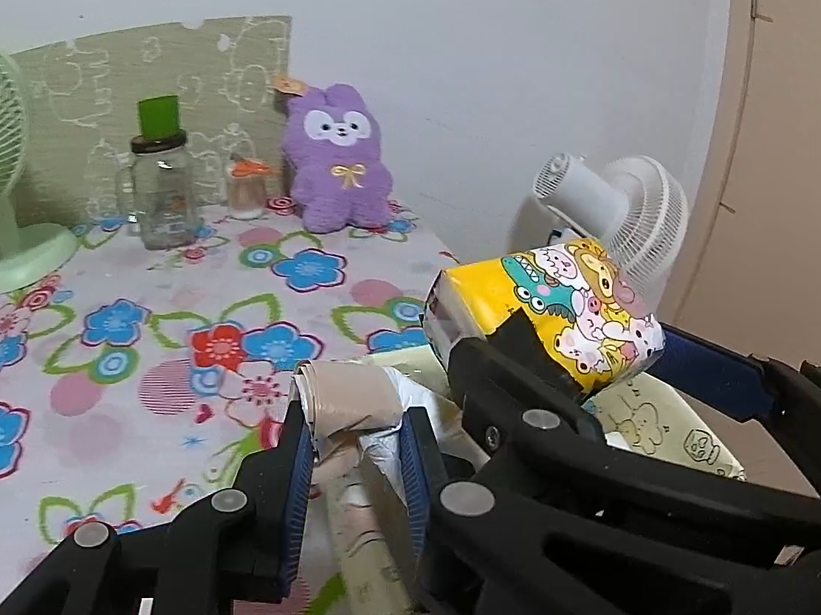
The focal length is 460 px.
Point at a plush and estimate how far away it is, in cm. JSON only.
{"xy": [342, 184], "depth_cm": 56.3}
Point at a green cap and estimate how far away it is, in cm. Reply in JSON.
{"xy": [157, 111], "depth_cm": 45.9}
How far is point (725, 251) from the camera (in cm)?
86.1
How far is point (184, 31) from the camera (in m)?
0.520
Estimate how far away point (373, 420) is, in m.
0.117
